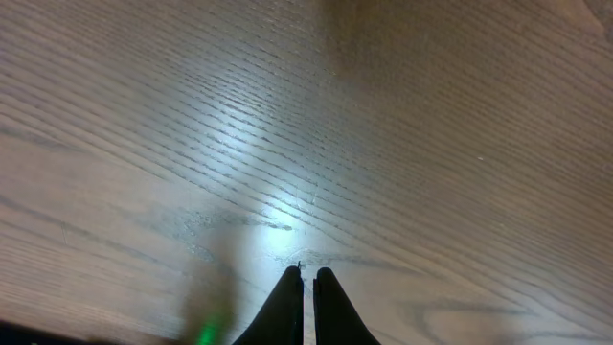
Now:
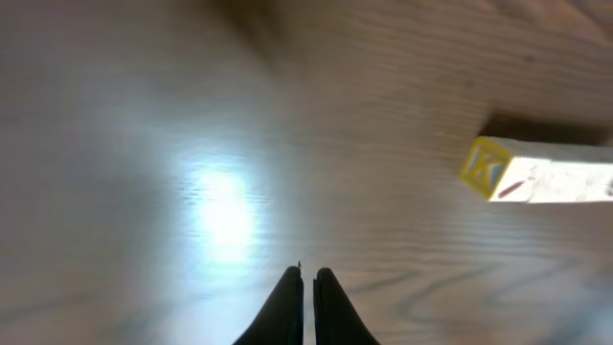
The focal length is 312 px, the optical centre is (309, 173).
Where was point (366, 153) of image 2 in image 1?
[546, 190]
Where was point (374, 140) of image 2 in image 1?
[558, 181]
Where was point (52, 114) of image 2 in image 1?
[353, 90]
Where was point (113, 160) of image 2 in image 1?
[369, 134]
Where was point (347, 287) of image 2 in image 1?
[468, 302]
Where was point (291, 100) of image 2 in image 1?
[513, 129]
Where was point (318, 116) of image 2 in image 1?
[525, 148]
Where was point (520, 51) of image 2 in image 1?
out of view
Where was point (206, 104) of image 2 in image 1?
[453, 114]
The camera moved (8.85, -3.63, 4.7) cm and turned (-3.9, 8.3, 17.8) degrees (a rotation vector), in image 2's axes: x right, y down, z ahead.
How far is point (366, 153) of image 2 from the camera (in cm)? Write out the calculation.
In image 1: (546, 190)
Lens distortion: small
With the camera's turn undone = (546, 190) rotated by (3.9, -8.3, -17.8) degrees = (475, 108)
Shift in x = 475 - 366 = 109 px
Pixels from centre = 475 - 309 = 166 px
Depth = (focal length · move right - pixels from centre · move ahead) / shift = (312 · 8.85 - 166 · 4.7) / 109 = (2761.2 - 780.2) / 109 = 1981 / 109 = 18.2 cm
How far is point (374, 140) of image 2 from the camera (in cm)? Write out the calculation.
In image 1: (558, 181)
Lens distortion: small
With the camera's turn undone = (558, 181) rotated by (3.9, -8.3, -17.8) degrees = (482, 97)
Shift in x = 482 - 374 = 108 px
Pixels from centre = 482 - 309 = 173 px
Depth = (focal length · move right - pixels from centre · move ahead) / shift = (312 · 8.85 - 173 · 4.7) / 108 = (2761.2 - 813.1) / 108 = 1948.1 / 108 = 18.0 cm
